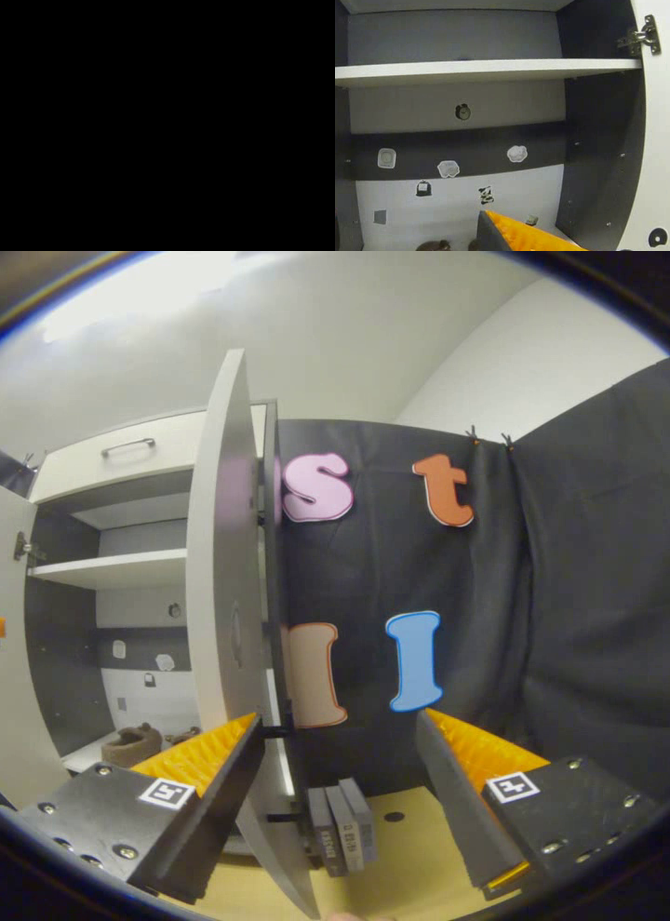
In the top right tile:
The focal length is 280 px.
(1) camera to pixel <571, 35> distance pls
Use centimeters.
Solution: That's 58.1 centimeters.
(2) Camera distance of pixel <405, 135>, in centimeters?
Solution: 54.9 centimeters or so.
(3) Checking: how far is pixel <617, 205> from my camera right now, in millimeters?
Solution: Close to 482 millimeters.
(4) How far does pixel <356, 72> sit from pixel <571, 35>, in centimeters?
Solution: It's about 47.8 centimeters.
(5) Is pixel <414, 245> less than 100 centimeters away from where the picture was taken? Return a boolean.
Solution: true
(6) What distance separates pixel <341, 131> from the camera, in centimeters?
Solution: That's 43.3 centimeters.
